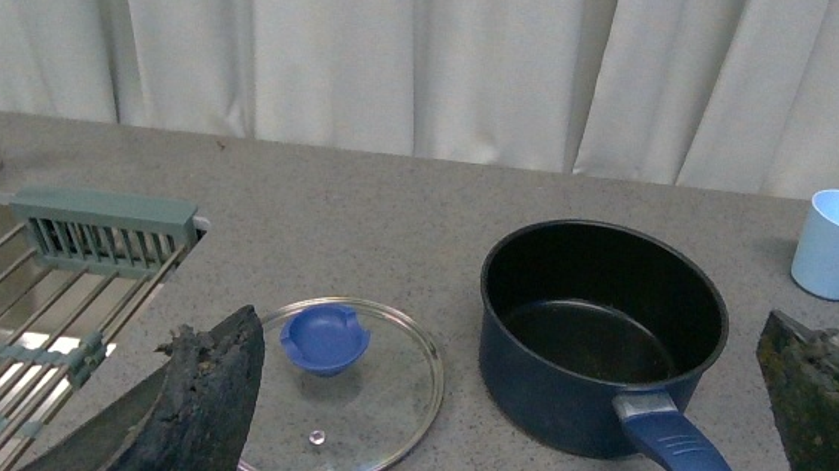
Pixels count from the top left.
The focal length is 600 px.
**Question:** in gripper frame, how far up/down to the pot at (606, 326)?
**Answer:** 0.255 m down.

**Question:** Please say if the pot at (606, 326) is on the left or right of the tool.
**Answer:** Right.

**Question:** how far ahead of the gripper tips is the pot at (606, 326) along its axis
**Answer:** 0.303 m.

